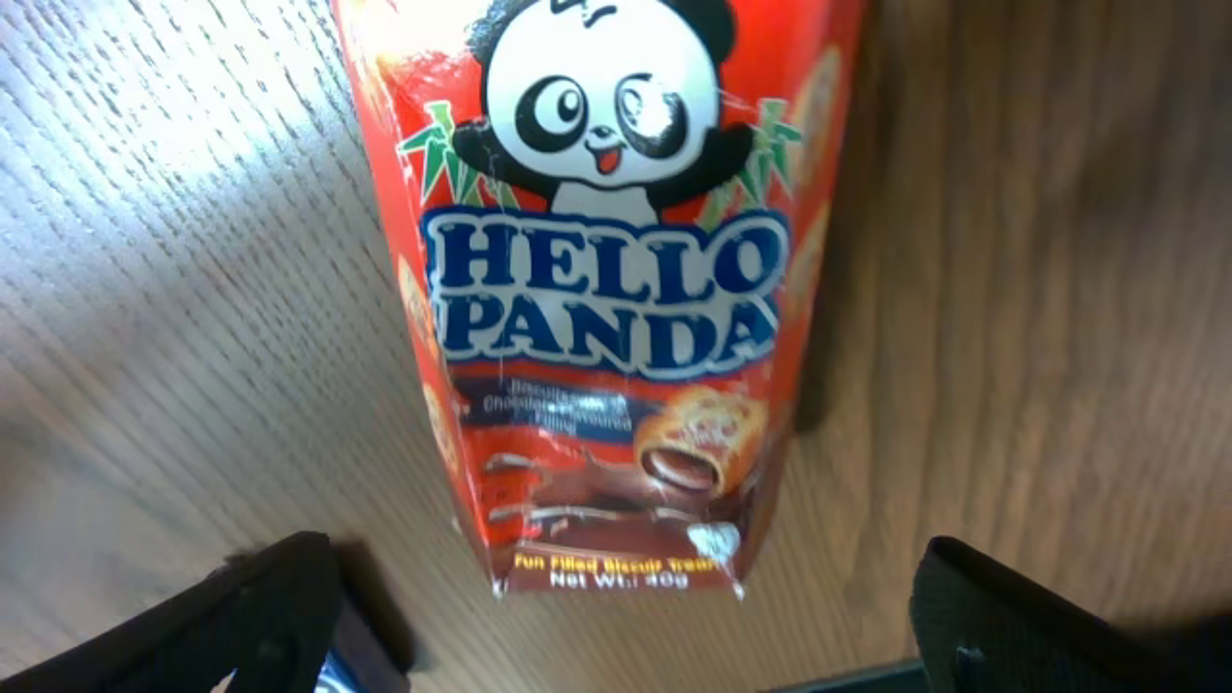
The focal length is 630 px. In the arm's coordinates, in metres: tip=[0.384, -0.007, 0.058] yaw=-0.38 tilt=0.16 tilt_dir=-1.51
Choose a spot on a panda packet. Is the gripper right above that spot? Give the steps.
Panda packet: pixel (605, 133)
Where the gripper would land: (607, 458)
Error right in the image ≈ 0.000 m
Error up in the image ≈ 0.059 m
Image right, in the arm's axes = (cos(yaw), sin(yaw)) = (cos(-0.38), sin(-0.38)) = (0.929, -0.371)
Image up, in the arm's axes = (-sin(yaw), cos(yaw)) = (0.371, 0.929)
Move = error right · image right + error up · image up = 0.000 · (0.929, -0.371) + 0.059 · (0.371, 0.929) = (0.022, 0.055) m
Target = tip + move = (0.384, -0.007) + (0.022, 0.055) = (0.406, 0.048) m
Distance to move = √(0.022² + 0.055²) = 0.059 m
Lined up (within 0.02 m)? 0.059 ≥ 0.02, so no
